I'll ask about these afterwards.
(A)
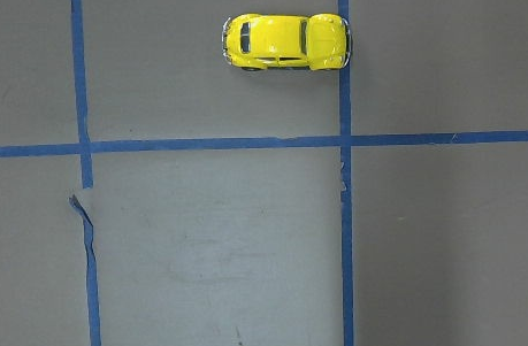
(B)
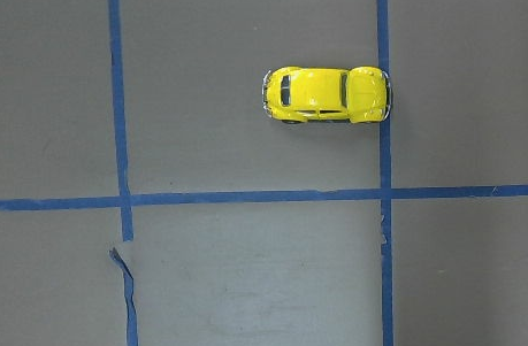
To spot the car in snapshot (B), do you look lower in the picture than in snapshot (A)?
yes
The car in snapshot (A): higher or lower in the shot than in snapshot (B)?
higher
